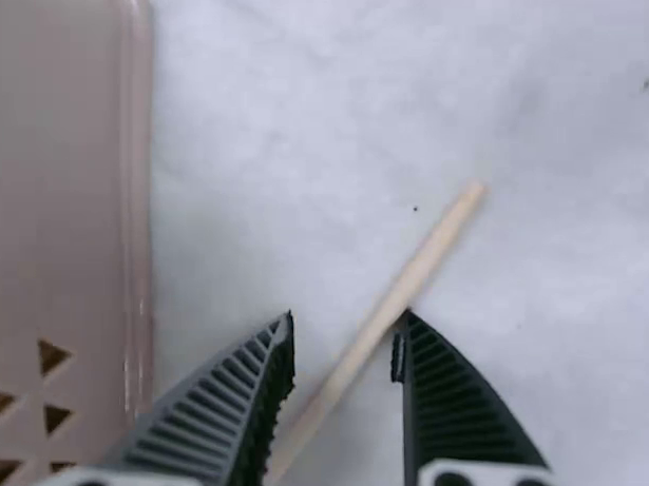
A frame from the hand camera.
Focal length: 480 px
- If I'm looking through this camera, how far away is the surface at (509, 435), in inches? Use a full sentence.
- The surface at (509, 435) appears at a camera distance of 3.4 in.
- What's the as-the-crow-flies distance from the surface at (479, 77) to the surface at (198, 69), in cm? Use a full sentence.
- From the surface at (479, 77) to the surface at (198, 69) it is 6.8 cm.
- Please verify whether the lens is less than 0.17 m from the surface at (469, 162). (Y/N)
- Y
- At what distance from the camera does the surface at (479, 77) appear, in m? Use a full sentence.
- Looking through the camera, the surface at (479, 77) is about 0.108 m away.
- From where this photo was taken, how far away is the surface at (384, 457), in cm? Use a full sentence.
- The depth of the surface at (384, 457) is 14.4 cm.
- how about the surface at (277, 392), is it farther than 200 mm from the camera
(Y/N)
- N
